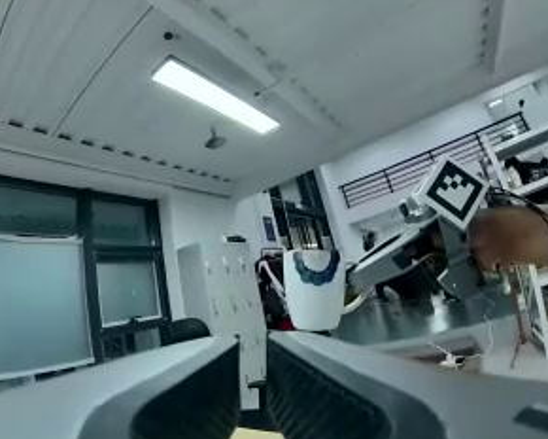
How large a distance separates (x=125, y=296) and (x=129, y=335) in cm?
44.2

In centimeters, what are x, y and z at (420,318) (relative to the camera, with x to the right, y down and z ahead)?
(214.5, 147.6, 388.8)

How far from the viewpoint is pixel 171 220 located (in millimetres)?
3377

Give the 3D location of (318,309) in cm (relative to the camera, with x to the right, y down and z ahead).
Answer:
(5.2, 10.5, 32.8)

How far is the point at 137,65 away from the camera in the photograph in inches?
70.19

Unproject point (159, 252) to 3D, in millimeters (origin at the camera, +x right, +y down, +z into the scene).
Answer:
(-1431, 432, 3417)

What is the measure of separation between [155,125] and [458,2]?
298.4 cm

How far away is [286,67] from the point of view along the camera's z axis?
223.8cm

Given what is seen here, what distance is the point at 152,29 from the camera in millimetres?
1531

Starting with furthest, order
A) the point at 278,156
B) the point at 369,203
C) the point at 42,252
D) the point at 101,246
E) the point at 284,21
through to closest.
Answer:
the point at 369,203 > the point at 278,156 > the point at 101,246 > the point at 42,252 > the point at 284,21

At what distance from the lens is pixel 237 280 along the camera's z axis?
340.9 cm

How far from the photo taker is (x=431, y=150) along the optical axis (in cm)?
615.8

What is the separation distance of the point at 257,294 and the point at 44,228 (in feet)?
8.61

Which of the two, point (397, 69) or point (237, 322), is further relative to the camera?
point (237, 322)

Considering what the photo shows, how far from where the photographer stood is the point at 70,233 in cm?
266.5

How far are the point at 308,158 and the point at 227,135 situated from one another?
1248mm

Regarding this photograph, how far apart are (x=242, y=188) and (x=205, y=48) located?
2665 mm

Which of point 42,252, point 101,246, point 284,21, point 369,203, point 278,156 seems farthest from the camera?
point 369,203

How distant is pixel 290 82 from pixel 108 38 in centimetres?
150.5

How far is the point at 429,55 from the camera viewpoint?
95.83 inches

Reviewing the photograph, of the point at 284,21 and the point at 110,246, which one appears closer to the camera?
the point at 284,21

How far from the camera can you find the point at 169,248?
11.011 feet

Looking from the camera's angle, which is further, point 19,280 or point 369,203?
point 369,203
